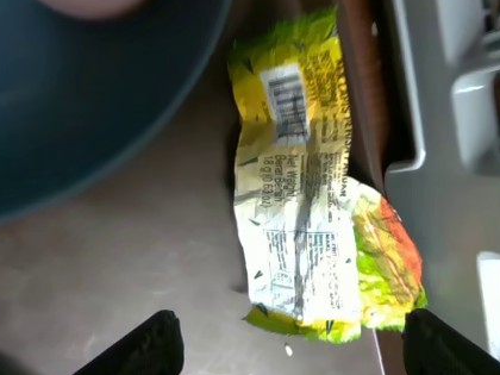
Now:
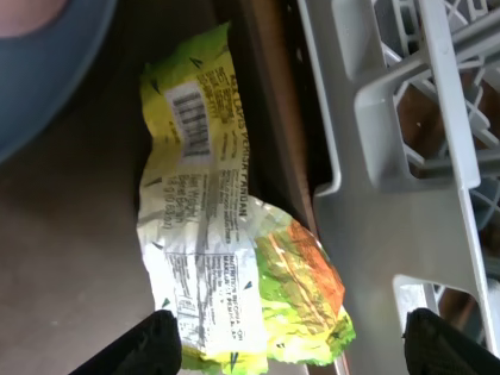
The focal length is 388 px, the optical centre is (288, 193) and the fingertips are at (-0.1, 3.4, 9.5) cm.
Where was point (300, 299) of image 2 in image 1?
[390, 272]
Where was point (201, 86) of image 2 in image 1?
[302, 68]
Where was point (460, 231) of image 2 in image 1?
out of view
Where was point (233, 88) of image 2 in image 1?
[339, 73]
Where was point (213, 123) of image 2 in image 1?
[312, 105]
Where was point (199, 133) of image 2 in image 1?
[295, 115]
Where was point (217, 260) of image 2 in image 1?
[319, 238]
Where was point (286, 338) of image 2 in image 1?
[378, 307]
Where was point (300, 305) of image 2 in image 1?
[390, 278]
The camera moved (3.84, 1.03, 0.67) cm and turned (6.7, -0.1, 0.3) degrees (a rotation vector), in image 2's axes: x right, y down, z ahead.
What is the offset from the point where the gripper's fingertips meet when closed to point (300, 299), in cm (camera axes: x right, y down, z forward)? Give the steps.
Same point in image 1: (390, 272)
Lens distortion: small
With the camera's turn undone = (390, 272) rotated by (-6.7, 0.1, -0.3) degrees = (394, 320)
Parallax in x = 394 - 300 = 94 px
Pixels from centre = 394 - 288 = 106 px
Depth = (focal length × move right - pixels from centre × move ahead) / parallax = (388 × 3.84 - 106 × 0.67) / 94 = (1489.92 - 71.02) / 94 = 1418.9 / 94 = 15.1 cm
Right of the camera = (x - centre x) × depth / focal length = (300 - 288) × 15.1 / 388 = 0.5 cm
Down from the camera = (y - centre y) × depth / focal length = (299 - 193) × 15.1 / 388 = 4.1 cm
Offset = (right, down, depth) - fingertips = (0.5, 4.1, 15.1) - (-0.1, 3.4, 9.5) = (0.6, 0.7, 5.6) cm
Between the fingers? no
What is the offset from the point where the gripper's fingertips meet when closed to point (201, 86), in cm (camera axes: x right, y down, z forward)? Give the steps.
Same point in image 1: (302, 68)
Lens distortion: small
With the camera's turn undone = (302, 68) rotated by (-6.7, 0.1, -0.3) degrees = (302, 116)
Parallax in x = 302 - 201 = 101 px
Pixels from centre = 302 - 288 = 14 px
Depth = (focal length × move right - pixels from centre × move ahead) / parallax = (388 × 3.84 - 14 × 0.67) / 101 = (1489.92 - 9.38) / 101 = 1480.54 / 101 = 14.7 cm
Right of the camera = (x - centre x) × depth / focal length = (201 - 288) × 14.7 / 388 = -3.3 cm
Down from the camera = (y - centre y) × depth / focal length = (86 - 193) × 14.7 / 388 = -4.1 cm
Offset = (right, down, depth) - fingertips = (-3.3, -4.1, 14.7) - (-0.1, 3.4, 9.5) = (-3.2, -7.5, 5.2) cm
Between the fingers? no
